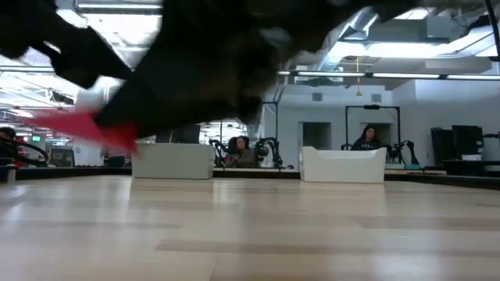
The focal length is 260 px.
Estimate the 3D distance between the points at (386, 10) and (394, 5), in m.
0.008
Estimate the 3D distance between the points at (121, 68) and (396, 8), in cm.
23.5
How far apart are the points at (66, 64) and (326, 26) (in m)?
0.25
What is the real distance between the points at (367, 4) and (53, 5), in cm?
28.4
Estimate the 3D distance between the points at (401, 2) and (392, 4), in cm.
0.7
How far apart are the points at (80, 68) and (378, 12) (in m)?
0.27
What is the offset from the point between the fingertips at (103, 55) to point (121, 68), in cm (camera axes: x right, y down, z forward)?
-0.1, 0.2, 3.1
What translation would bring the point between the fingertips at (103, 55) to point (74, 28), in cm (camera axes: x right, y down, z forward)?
-0.1, -0.7, -3.4
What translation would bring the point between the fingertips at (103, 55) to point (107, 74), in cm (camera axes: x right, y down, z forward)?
-1.5, 0.8, 3.2
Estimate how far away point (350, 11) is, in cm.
15.9
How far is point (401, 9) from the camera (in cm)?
17.9
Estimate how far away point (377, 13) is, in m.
0.20
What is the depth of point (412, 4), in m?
0.17
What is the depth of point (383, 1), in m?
0.19
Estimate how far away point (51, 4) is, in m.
0.25
